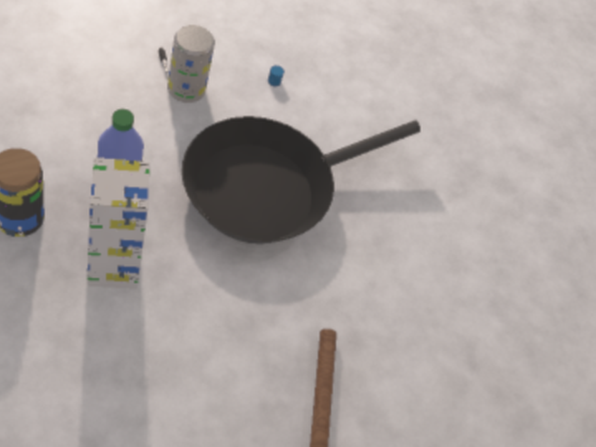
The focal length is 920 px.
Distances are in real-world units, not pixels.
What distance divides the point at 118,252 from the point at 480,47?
86.5 centimetres

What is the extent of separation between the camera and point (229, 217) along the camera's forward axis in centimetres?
141.9

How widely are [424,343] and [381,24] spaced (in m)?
0.66

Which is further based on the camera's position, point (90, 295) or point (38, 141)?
point (38, 141)

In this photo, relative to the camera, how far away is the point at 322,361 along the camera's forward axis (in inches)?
50.94

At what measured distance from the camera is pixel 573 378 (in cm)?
139.5

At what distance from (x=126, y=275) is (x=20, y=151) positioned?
228mm

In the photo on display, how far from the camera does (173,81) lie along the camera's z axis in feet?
4.93

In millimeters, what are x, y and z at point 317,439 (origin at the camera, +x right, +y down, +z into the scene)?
(25, 287, 1227)

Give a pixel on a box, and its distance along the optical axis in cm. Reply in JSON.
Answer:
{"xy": [116, 222], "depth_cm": 117.4}

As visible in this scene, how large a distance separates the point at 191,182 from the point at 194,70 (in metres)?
0.19

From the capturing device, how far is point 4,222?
129.3 cm

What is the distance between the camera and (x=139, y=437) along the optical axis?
119.9 cm

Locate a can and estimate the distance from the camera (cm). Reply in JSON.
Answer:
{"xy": [191, 63], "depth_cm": 145.2}

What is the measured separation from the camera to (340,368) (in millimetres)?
1320

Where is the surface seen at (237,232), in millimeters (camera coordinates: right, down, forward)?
(-92, 14, 1407)

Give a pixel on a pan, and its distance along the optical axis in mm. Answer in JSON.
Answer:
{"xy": [267, 176], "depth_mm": 1479}

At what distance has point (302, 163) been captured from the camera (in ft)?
4.91
